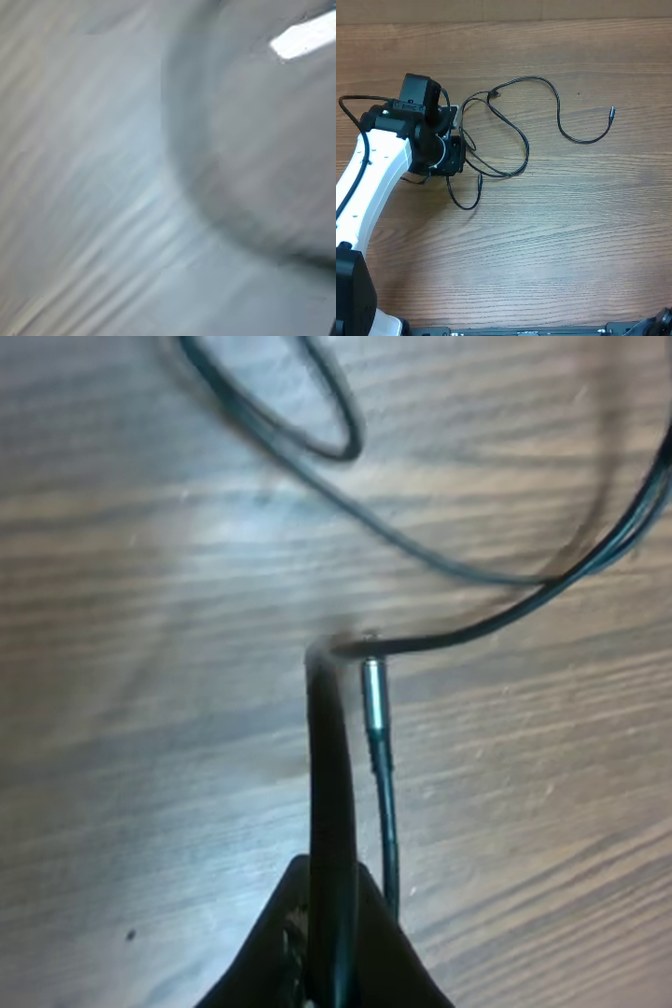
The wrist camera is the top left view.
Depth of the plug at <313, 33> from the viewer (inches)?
about 11.3 in
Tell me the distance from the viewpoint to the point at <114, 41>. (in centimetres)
about 30.2 cm
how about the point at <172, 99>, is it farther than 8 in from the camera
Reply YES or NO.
YES
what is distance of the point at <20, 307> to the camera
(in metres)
about 0.325 m
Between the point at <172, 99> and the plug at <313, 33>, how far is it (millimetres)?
about 70 mm
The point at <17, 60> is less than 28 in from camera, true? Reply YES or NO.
YES
